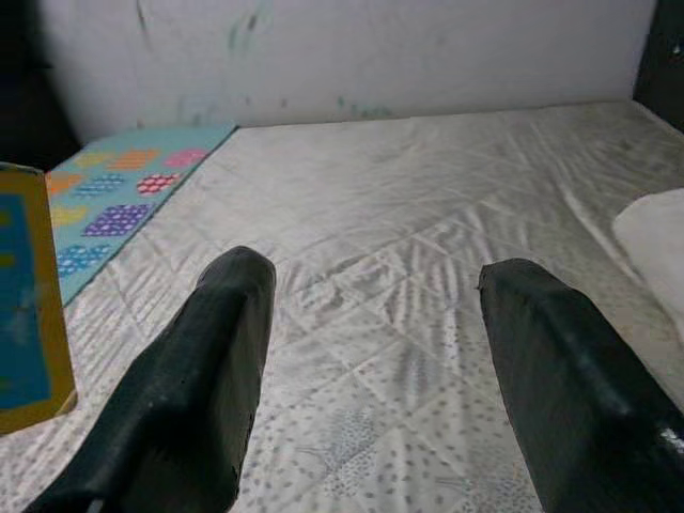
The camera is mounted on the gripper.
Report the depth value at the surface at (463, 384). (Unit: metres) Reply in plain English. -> Looking through the camera, the surface at (463, 384) is about 0.523 m away.
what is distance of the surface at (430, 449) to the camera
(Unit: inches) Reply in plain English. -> The z-distance from the camera to the surface at (430, 449) is 18.2 in.
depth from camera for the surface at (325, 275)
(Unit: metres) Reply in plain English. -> The surface at (325, 275) is at a depth of 0.726 m.
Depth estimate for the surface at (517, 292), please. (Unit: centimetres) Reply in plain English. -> Relative to the camera, the surface at (517, 292) sits at a depth of 8.4 cm.
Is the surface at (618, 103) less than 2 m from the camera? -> Yes
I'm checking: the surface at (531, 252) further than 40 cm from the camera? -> Yes
